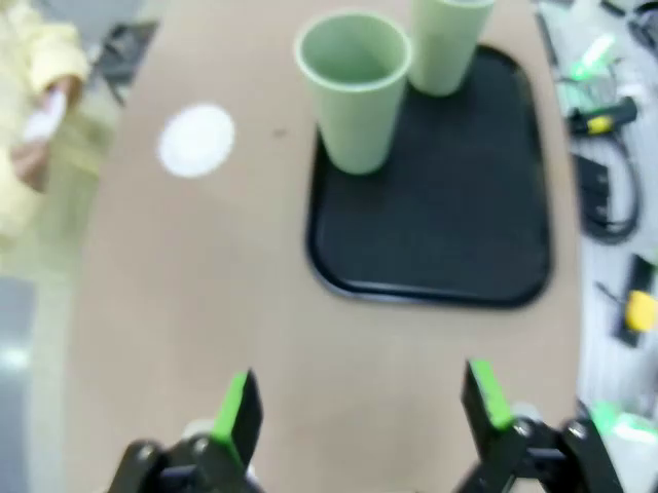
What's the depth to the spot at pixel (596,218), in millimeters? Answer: 496
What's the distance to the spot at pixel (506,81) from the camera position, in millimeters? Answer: 415
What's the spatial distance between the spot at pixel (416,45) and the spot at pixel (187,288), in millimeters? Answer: 357
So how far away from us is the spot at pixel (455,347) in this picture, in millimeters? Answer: 349
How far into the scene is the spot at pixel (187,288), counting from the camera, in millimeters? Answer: 383
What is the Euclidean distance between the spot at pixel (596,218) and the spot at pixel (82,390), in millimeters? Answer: 776
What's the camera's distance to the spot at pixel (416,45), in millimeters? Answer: 349
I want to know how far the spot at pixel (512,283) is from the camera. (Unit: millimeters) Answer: 358
